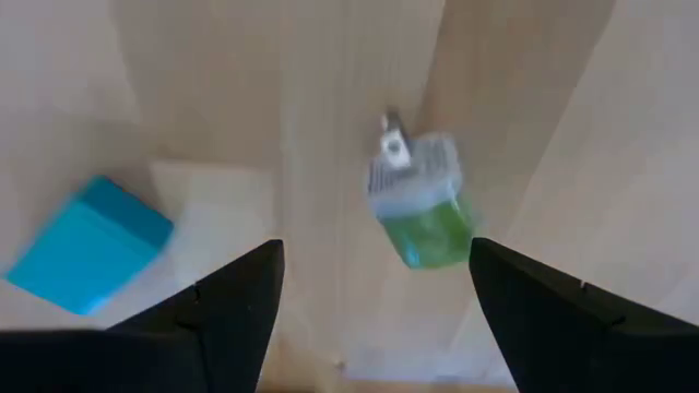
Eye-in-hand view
Operator: What's the forward offset of the teal block located at x=89, y=246 from the fingertips along the tool axis? Use centimetres. Just the number.
Robot: 2.0
Operator: Is the teal block located at x=89, y=246 to the gripper's left or to its right?
Robot: left
